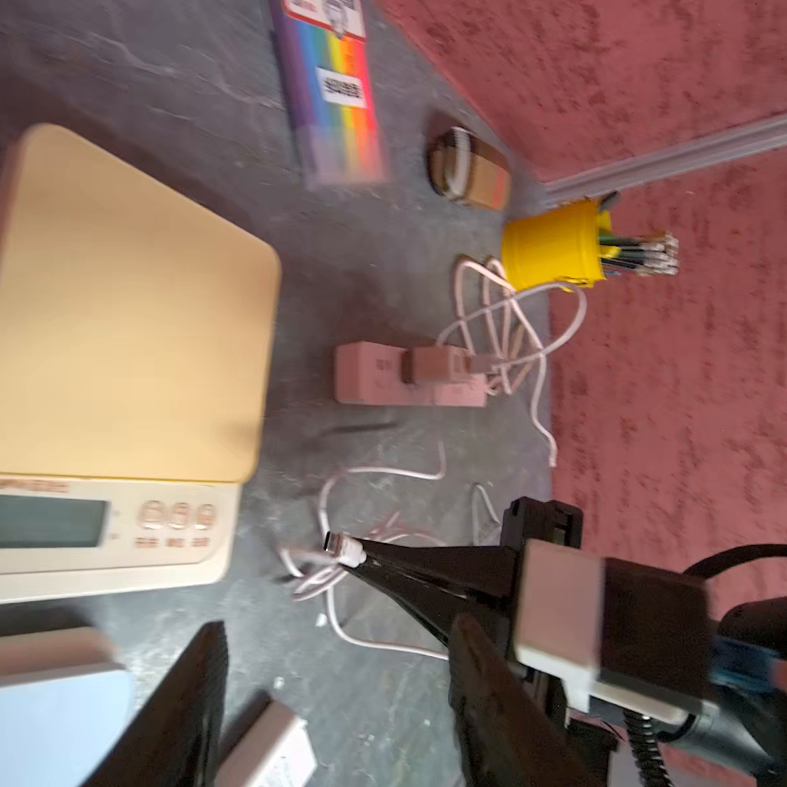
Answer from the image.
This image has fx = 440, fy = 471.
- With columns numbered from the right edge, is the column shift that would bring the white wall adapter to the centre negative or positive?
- Negative
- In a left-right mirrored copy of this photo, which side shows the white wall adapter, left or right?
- Right
